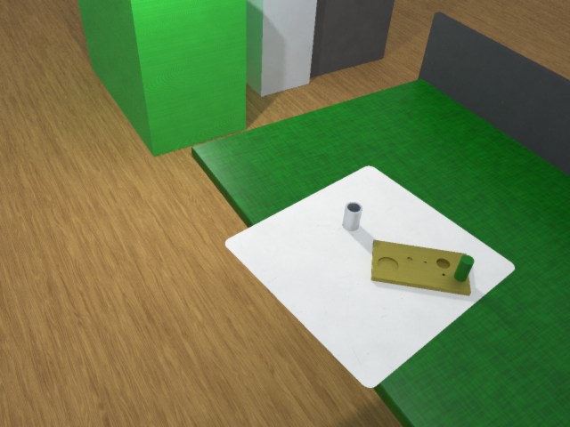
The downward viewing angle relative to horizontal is 43 degrees.
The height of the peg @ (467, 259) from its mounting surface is 1.9 inches.
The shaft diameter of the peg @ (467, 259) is 0.9 inches.
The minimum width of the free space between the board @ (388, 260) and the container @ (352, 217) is 1.8 inches.
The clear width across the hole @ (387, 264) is 1.6 inches.
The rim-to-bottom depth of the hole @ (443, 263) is 0.4 inches.
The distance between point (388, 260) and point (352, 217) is 4.3 inches.
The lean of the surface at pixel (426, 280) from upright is 88 degrees.
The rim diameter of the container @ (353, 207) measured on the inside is 1.0 inches.
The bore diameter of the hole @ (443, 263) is 1.0 inches.
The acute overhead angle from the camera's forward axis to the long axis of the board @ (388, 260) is 84 degrees.
